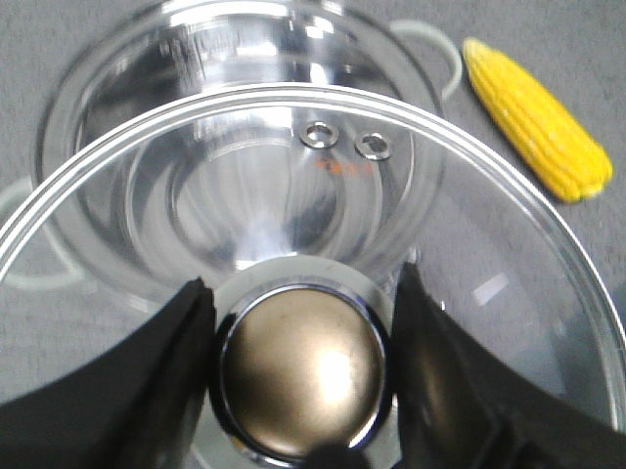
1. In this image, which is closer: the open pot at (x=177, y=59) or the surface at (x=79, y=168)?
the surface at (x=79, y=168)
2. How much more depth does the surface at (x=565, y=17) have than the surface at (x=284, y=322)?
39.8 cm
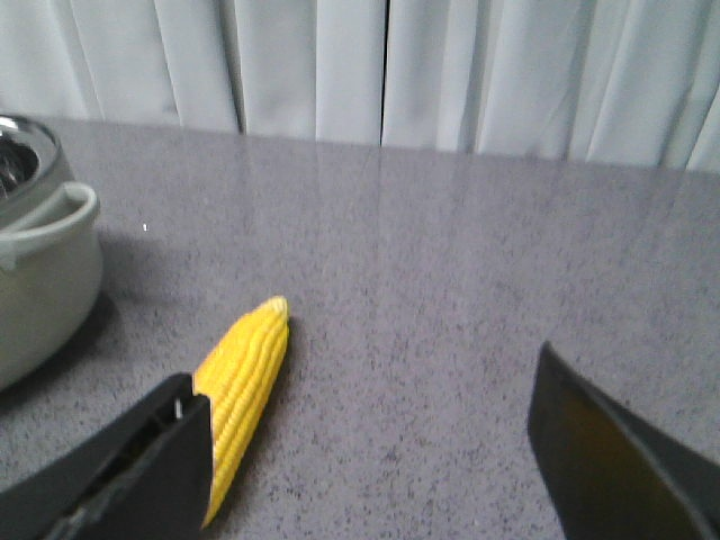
3. In this image, which is closer: the corn at (x=242, y=377) or the surface at (x=459, y=269)?
the corn at (x=242, y=377)
4. How much more depth does the surface at (x=568, y=147) have than the surface at (x=19, y=149)?
29.7 cm
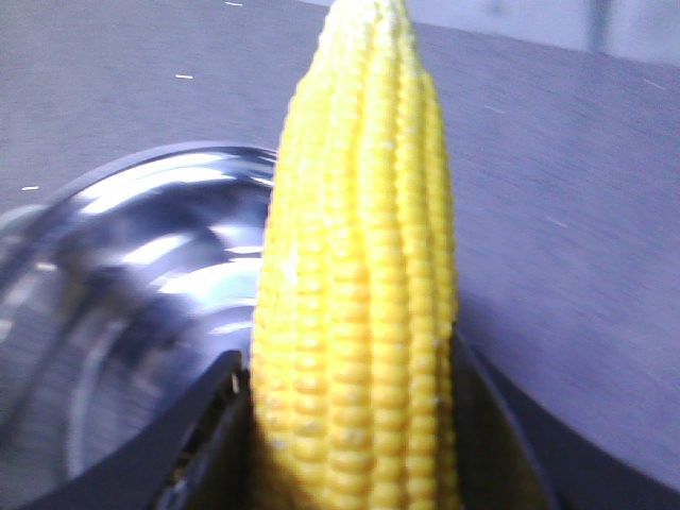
5. In this image, which is closer: the surface at (x=383, y=85) or the surface at (x=460, y=34)?
the surface at (x=383, y=85)
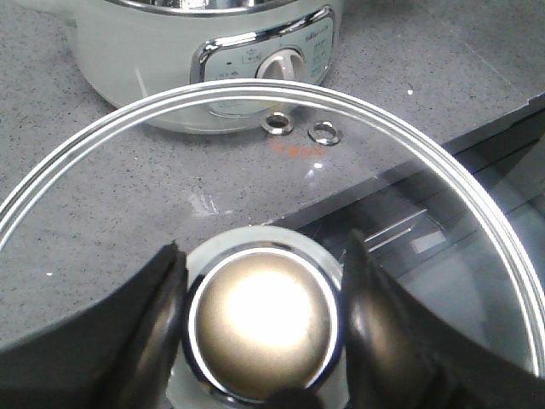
6. In this image, which is closer: the surface at (x=203, y=201) or the surface at (x=127, y=372)?
the surface at (x=127, y=372)
